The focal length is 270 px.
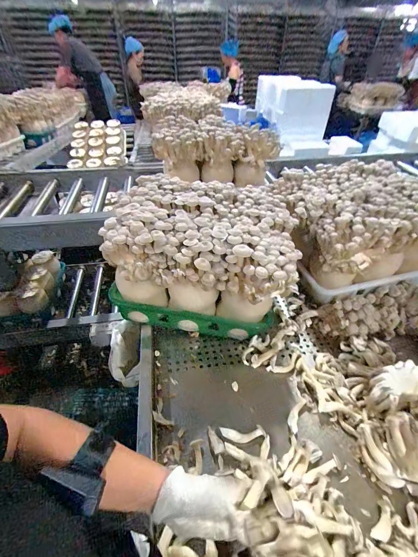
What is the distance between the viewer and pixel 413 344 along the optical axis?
2.524ft

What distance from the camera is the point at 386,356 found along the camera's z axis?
2.316 ft

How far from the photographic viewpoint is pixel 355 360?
70.5 cm

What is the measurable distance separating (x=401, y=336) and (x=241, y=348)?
1.563ft

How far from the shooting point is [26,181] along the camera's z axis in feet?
4.817

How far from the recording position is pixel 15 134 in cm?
203.7

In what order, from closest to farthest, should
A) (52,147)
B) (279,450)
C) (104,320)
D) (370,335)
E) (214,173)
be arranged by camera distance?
1. (279,450)
2. (370,335)
3. (214,173)
4. (104,320)
5. (52,147)

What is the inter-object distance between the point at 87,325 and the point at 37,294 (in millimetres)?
311

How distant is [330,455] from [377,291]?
1.673 feet

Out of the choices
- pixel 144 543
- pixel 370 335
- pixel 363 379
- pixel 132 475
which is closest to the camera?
pixel 132 475

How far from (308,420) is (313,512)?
18.8 centimetres

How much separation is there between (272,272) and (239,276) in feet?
0.301

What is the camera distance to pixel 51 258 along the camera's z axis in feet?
5.717

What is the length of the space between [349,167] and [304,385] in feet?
2.606

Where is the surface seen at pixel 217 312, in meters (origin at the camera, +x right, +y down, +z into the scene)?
(0.023, 0.096, 0.758)

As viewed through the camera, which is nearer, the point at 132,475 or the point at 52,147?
the point at 132,475

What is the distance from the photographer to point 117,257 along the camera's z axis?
623 mm

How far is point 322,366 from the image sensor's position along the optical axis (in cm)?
69.4

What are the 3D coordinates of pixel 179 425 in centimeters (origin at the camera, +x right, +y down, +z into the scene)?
(-6.3, 31.8, 58.6)

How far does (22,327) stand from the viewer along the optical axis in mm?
1474

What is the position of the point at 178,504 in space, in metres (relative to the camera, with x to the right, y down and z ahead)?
(-0.034, 0.250, 0.300)

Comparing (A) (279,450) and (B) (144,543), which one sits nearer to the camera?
(B) (144,543)

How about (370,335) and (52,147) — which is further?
(52,147)
